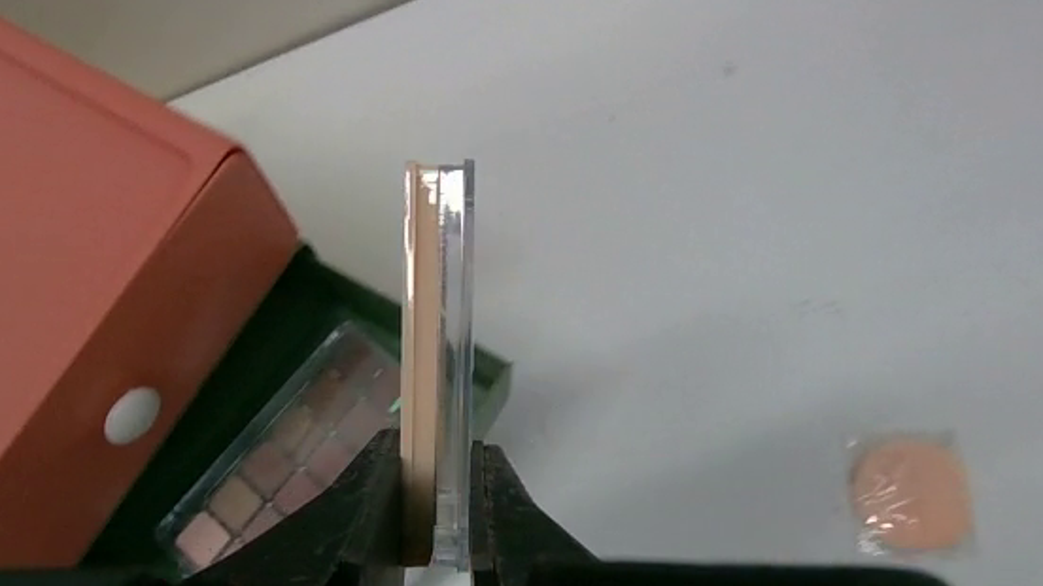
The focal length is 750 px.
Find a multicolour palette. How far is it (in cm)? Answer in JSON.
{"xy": [293, 450], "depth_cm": 33.4}
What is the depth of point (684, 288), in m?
0.436
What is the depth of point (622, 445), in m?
0.415
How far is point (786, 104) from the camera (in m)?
0.463
